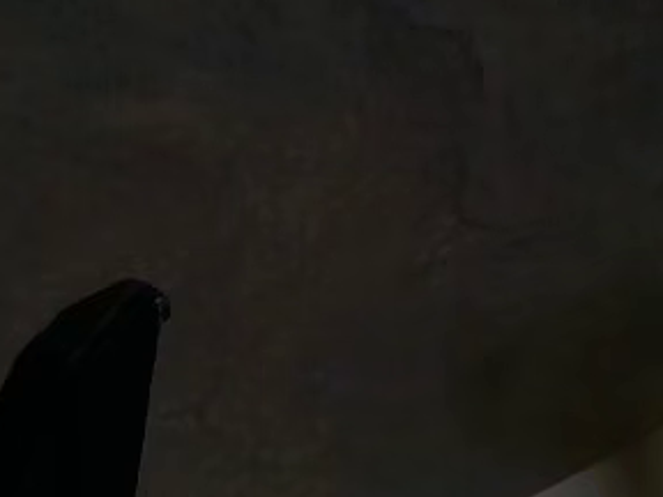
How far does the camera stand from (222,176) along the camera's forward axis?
24.1 cm

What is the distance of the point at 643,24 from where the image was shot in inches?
10.45

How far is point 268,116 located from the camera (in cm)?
23.0

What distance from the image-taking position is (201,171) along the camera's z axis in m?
0.236

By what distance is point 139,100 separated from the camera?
0.680 ft

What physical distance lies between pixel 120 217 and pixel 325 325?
4.43 inches

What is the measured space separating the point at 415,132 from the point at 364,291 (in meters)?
0.079

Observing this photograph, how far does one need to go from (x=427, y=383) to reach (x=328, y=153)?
190 mm

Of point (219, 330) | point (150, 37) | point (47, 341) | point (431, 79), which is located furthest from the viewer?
point (219, 330)

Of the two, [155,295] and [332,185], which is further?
[332,185]

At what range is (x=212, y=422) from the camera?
1.175 feet

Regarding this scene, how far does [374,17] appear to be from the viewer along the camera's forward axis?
217mm

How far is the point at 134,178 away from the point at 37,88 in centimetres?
4.1

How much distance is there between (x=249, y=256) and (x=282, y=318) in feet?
0.147

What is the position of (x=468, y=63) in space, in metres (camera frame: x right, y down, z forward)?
(0.037, -0.050, 0.246)

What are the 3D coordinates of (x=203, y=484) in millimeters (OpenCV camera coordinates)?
(-53, 98, 404)

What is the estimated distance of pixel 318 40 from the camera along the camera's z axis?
215 mm

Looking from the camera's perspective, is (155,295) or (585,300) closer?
(155,295)

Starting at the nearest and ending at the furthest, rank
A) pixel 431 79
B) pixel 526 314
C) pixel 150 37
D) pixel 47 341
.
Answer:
pixel 47 341 → pixel 150 37 → pixel 431 79 → pixel 526 314

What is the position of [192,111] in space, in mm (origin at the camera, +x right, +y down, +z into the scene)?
(-32, -32, 218)

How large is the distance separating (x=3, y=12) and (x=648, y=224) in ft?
0.936

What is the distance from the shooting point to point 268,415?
373 millimetres
